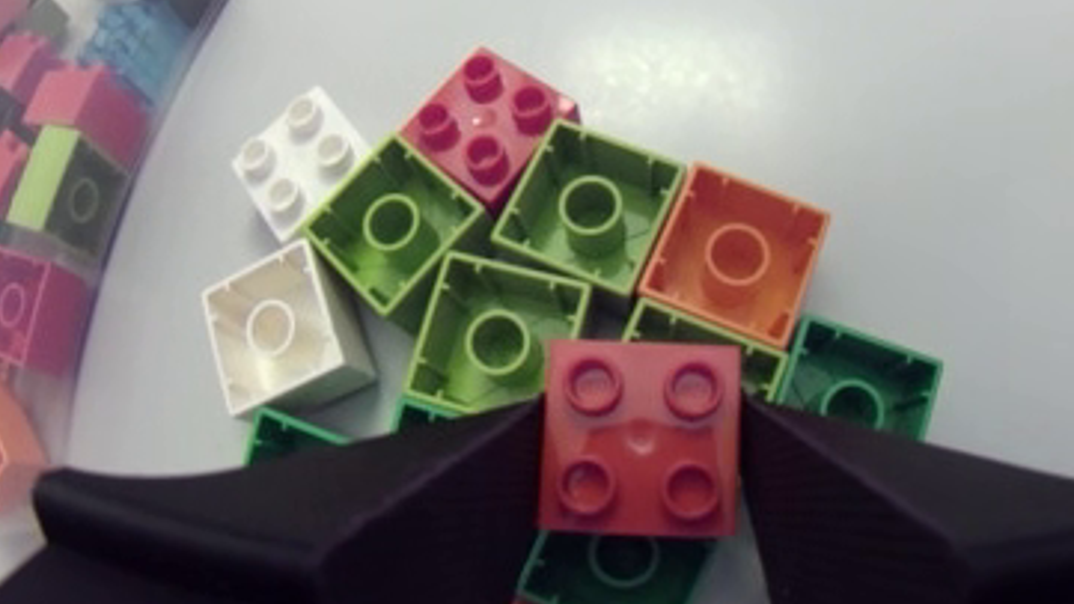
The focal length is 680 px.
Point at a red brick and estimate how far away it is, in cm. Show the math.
Position in the image: (644, 435)
Edge pixels: (637, 538), (644, 344)
Apparent size = sqrt((644 - 637)**2 + (538 - 344)**2) = 194 px
Actual size ~ 3.2 cm
Depth = focal length * actual size / apparent size = 680 * 3.2 / 194 = 11.2 cm
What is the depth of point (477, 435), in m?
0.08
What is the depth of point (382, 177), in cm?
14.7
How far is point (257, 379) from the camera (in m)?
0.13
